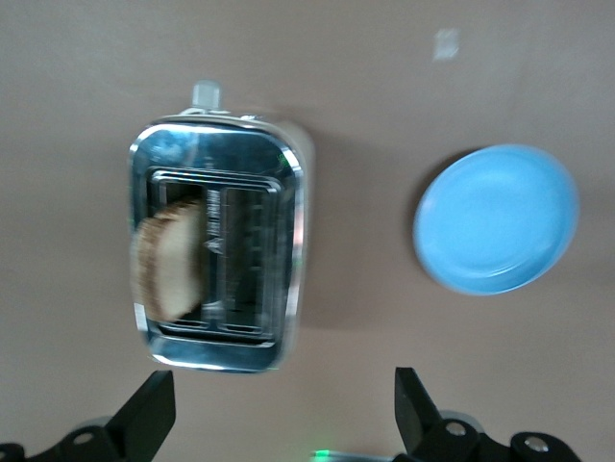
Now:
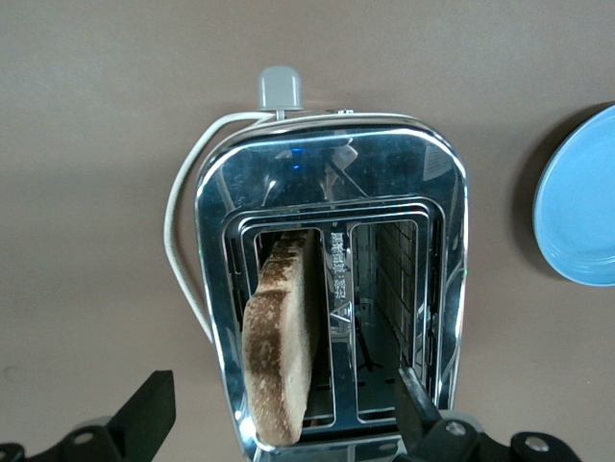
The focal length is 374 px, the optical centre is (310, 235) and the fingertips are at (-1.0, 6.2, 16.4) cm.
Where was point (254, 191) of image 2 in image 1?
[165, 154]
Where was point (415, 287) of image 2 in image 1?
[266, 237]
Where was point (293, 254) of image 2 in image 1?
[193, 203]
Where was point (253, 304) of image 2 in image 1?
[147, 221]
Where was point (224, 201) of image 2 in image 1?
[147, 158]
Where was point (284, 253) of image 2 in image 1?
[187, 201]
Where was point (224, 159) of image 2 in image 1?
[149, 131]
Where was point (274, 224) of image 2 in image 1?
[177, 178]
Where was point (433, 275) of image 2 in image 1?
[275, 230]
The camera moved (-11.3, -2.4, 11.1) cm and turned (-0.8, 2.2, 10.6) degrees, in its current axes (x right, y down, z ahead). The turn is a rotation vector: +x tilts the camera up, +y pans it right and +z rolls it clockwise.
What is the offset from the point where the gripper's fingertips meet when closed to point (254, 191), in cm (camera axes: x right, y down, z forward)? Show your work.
Match in image 1: (165, 154)
Lens distortion: small
Corrected for the turn = (165, 154) rotated by (0.8, -2.2, -10.6) degrees = (135, 177)
Shift in x = 135 − 254 = -119 px
Pixels from centre = 135 − 310 = -175 px
Depth = (focal length × move right − pixels from centre × move ahead) / shift = (374 × (-11.3) − (-175) × 11.1) / (-119) = (-4226.2 − (-1942.5)) / (-119) = -2283.7 / (-119) = 19.2 cm
Right of the camera = (x − centre x) × depth / focal length = (254 − 310) × 19.2 / 374 = -2.9 cm
Down from the camera = (y − centre y) × depth / focal length = (191 − 235) × 19.2 / 374 = -2.3 cm
From the fingertips = (right, down, depth) − fingertips = (-2.9, -2.3, 19.2) − (-1.0, 6.2, 16.4) = (-1.9, -8.5, 2.8) cm
Would closing now pinch that exact spot? no
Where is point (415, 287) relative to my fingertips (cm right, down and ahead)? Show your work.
Match in image 1: (266, 237)
Lens distortion: small
Corrected for the turn = (266, 237) rotated by (0.8, -2.2, -10.6) degrees = (252, 241)
Shift in x = 252 − 415 = -163 px
Pixels from centre = 252 − 310 = -58 px
Depth = (focal length × move right − pixels from centre × move ahead) / shift = (374 × (-11.3) − (-58) × 11.1) / (-163) = (-4226.2 − (-643.8)) / (-163) = -3582.4 / (-163) = 22.0 cm
Right of the camera = (x − centre x) × depth / focal length = (415 − 310) × 22.0 / 374 = 6.2 cm
Down from the camera = (y − centre y) × depth / focal length = (287 − 235) × 22.0 / 374 = 3.1 cm
From the fingertips = (right, down, depth) − fingertips = (6.2, 3.1, 22.0) − (-1.0, 6.2, 16.4) = (7.2, -3.1, 5.6) cm
Would closing now pinch that exact spot? no
